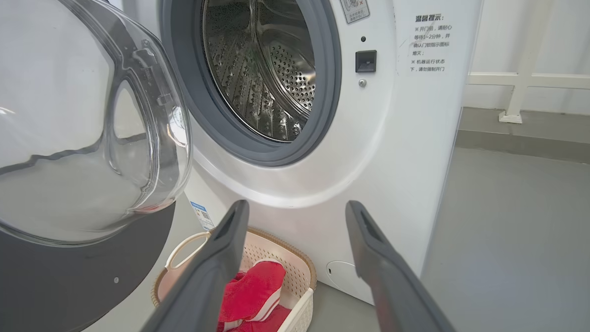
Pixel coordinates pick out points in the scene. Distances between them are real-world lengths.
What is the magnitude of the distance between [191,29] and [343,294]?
565mm

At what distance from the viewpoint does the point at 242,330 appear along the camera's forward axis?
382 mm

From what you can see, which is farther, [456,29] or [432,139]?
[432,139]

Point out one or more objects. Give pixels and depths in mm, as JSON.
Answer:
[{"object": "door latch socket", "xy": [365, 61], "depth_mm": 253}, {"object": "basket", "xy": [299, 260], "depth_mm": 442}, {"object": "white railing", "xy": [518, 78], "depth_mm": 748}, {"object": "clothes", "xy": [252, 293], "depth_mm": 389}]

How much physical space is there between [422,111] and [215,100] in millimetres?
372

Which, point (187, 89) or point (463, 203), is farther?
point (463, 203)

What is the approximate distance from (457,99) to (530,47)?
0.787 metres

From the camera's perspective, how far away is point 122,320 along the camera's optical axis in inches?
20.08

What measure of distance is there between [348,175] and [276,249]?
0.246 meters

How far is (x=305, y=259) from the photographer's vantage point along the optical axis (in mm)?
429

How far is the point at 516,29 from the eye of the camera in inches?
29.16

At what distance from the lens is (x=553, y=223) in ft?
1.861

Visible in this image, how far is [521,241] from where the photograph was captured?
543 mm

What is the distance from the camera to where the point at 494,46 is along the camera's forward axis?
0.786 metres

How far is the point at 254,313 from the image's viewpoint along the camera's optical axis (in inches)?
14.75

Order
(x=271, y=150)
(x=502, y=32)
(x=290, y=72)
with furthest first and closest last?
(x=502, y=32) > (x=290, y=72) > (x=271, y=150)

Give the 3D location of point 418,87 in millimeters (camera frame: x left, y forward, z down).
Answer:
(-114, 227, -73)

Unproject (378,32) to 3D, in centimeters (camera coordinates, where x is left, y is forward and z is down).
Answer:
(-8.0, 23.4, -12.8)
